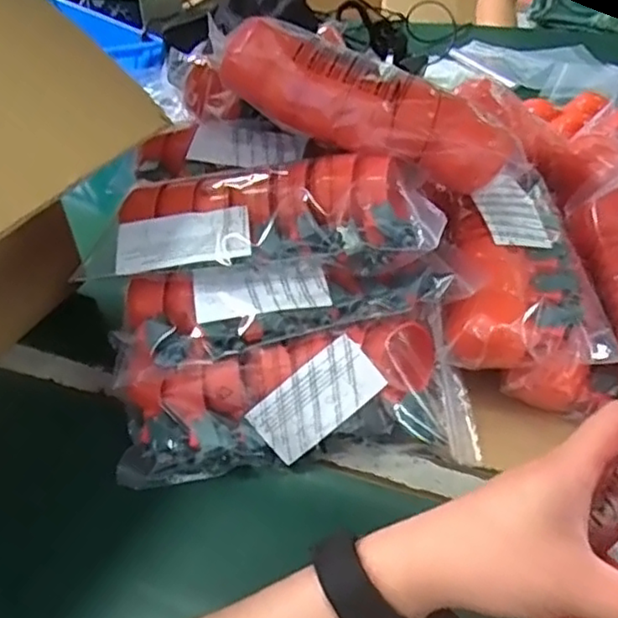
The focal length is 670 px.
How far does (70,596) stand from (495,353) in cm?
35.9

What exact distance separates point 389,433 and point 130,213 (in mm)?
266

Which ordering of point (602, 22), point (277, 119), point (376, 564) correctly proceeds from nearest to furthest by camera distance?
1. point (376, 564)
2. point (277, 119)
3. point (602, 22)

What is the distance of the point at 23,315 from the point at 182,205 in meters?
0.206

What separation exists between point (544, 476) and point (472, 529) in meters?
0.042

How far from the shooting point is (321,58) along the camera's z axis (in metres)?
0.511

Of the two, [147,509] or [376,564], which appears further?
[147,509]

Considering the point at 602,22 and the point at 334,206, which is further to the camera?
the point at 602,22

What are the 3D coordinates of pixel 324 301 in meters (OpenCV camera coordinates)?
(0.012, -0.006, 0.496)

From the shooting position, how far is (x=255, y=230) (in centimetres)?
49.3

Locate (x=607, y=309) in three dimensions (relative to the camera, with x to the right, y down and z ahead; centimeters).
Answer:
(23.8, 0.0, 53.7)

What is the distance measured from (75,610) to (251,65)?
422 millimetres

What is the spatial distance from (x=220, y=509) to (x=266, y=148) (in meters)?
0.310

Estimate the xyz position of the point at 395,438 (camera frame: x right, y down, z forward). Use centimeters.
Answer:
(6.8, 10.1, 52.3)

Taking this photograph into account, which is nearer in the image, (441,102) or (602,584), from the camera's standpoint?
(602,584)

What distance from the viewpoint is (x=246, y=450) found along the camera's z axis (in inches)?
19.85

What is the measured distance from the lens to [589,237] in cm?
57.6

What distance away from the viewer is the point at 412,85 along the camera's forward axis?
1.683ft

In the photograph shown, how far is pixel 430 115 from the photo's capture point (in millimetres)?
508

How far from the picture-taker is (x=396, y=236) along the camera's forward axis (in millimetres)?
478

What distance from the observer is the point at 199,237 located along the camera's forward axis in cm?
49.7

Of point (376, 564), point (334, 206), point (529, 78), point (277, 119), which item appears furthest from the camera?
point (529, 78)

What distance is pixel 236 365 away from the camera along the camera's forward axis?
500 mm
